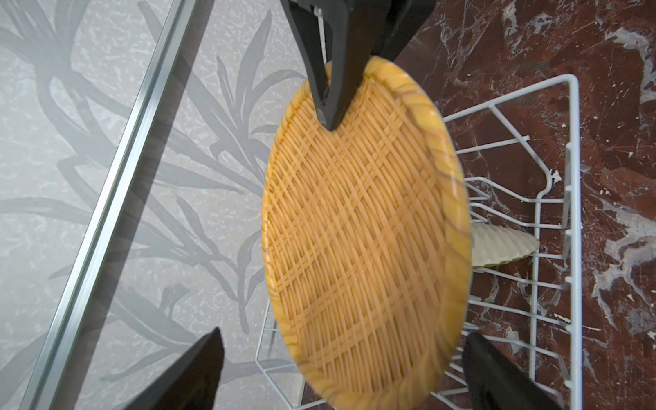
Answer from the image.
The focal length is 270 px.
> Can you tell how far the spot at pixel 179,208 is from the camera, in centimeters? Roughly is fine.
~50 centimeters
> Relative to the camera, is the spot at pixel 164,397 nearer than the spot at pixel 67,151?
yes
> What distance separates the spot at pixel 504,367 from the camera, in centimeters? Roughly is fine.
~7 centimeters
> The spot at pixel 504,367 to the spot at pixel 136,166, how far, in centimeters? Roughly is fine.
~50 centimeters
